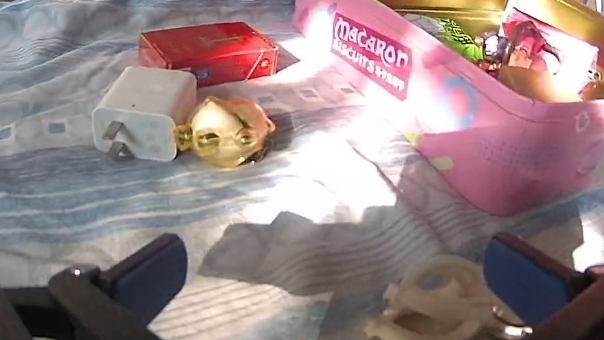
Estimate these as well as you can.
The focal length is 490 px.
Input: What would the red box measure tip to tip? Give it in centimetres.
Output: 9.9 centimetres
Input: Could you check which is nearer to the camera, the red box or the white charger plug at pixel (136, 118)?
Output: the white charger plug
